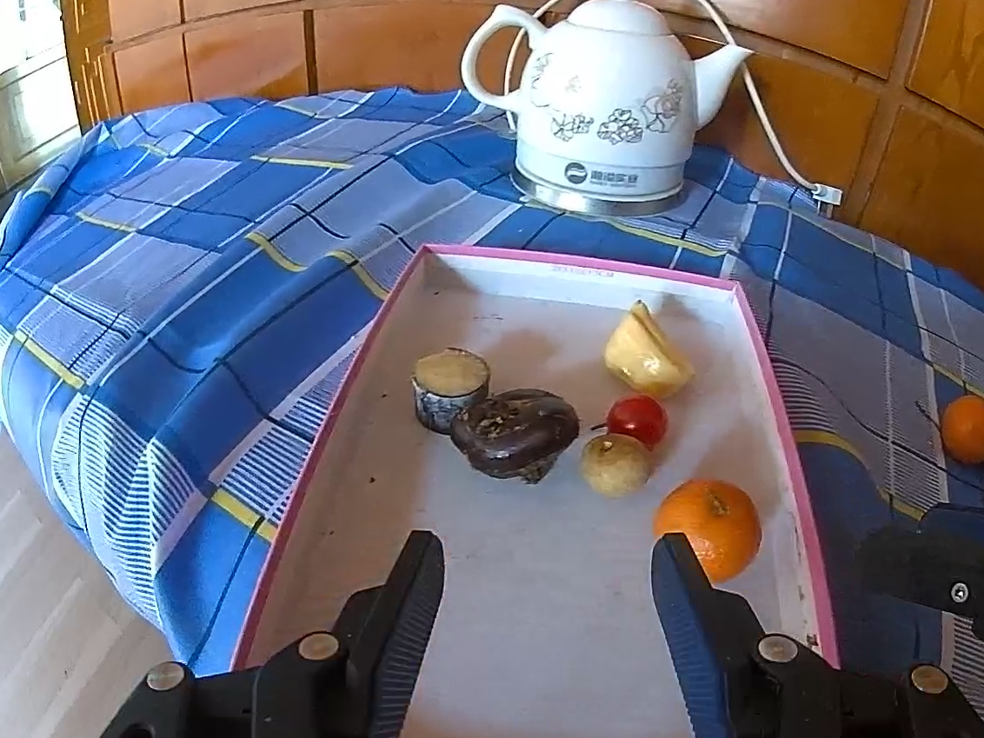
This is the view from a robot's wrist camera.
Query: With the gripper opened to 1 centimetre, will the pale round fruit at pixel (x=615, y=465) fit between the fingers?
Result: nope
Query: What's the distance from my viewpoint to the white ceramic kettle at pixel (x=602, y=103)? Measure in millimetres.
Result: 345 millimetres
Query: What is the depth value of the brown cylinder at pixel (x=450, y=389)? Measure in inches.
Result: 8.7 inches
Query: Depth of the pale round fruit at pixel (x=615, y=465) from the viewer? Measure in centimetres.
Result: 20.3 centimetres
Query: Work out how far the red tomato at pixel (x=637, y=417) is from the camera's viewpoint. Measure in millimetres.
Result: 224 millimetres
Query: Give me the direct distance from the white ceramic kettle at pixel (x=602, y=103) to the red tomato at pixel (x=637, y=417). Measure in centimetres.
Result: 25.6 centimetres
